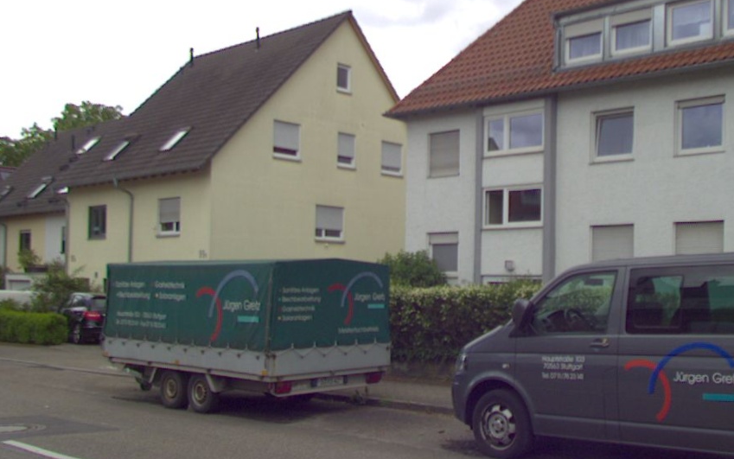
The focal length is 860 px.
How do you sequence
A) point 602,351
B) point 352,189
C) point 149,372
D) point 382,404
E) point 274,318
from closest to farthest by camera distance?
point 602,351
point 274,318
point 382,404
point 149,372
point 352,189

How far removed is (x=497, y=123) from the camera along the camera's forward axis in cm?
2300

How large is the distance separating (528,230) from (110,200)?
17.5 m

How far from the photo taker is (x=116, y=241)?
107ft

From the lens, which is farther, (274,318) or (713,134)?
(713,134)

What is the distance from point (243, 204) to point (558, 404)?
2238cm

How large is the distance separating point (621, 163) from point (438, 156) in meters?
5.92

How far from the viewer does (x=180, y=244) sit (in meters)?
29.4

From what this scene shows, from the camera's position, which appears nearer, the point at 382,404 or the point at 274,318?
the point at 274,318

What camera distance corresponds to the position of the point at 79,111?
3015 inches

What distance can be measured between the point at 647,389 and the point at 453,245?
664 inches

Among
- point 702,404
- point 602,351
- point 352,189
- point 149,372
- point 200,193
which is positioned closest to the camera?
point 702,404

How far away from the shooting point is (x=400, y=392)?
43.9ft

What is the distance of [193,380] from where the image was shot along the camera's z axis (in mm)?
11879

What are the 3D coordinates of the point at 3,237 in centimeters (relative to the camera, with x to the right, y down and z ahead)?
(-1993, 46, 4912)

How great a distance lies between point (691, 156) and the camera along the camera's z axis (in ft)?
62.8

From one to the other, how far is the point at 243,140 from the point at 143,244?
5386mm

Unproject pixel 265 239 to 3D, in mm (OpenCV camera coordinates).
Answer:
(-3420, 328, 29836)

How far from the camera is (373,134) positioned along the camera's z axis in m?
33.7

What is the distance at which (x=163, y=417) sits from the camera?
470 inches

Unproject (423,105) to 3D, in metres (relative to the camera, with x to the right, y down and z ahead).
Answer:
(1.65, -3.47, 24.87)

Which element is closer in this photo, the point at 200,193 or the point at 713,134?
the point at 713,134

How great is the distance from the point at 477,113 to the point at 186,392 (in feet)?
44.1
